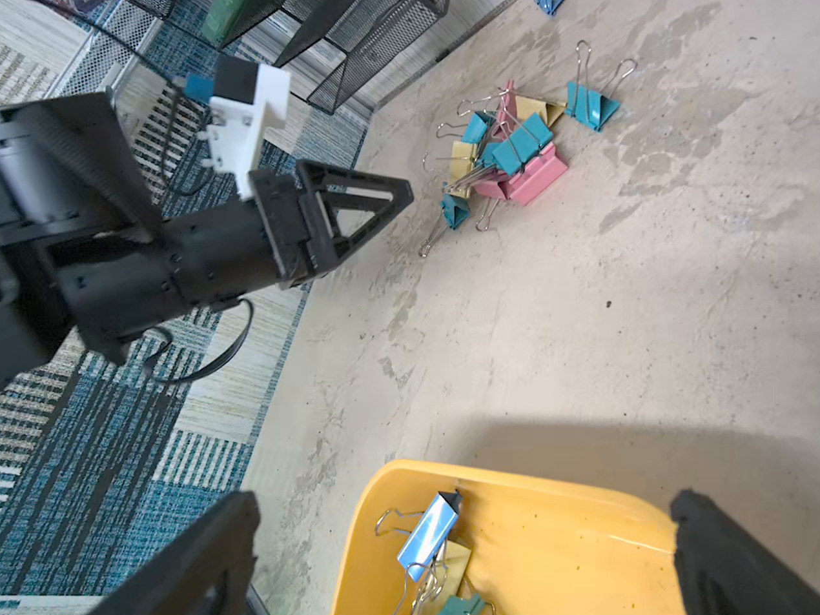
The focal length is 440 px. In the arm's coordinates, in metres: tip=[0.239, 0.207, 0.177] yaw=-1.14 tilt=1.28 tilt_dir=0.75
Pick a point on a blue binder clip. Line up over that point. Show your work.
Blue binder clip: at (589, 104)
Where the gripper would land: (750, 584)
Gap right in the picture: about 0.003 m
Gap up in the picture: about 0.302 m
Picture right, in the arm's axes = (cos(yaw), sin(yaw)) = (cos(-1.14), sin(-1.14)) = (0.418, -0.909)
Picture up, in the arm's axes = (-sin(yaw), cos(yaw)) = (0.909, 0.418)
Move = gap right * picture right + gap up * picture up = 0.003 * (0.418, -0.909) + 0.302 * (0.909, 0.418) = (0.276, 0.124) m
Target = tip + move = (0.239, 0.207) + (0.276, 0.124) = (0.515, 0.331) m
Distance to move = sqrt(0.276^2 + 0.124^2) = 0.303 m
Lined up to begin with (within 0.02 m)? 0.303 >= 0.02, so no
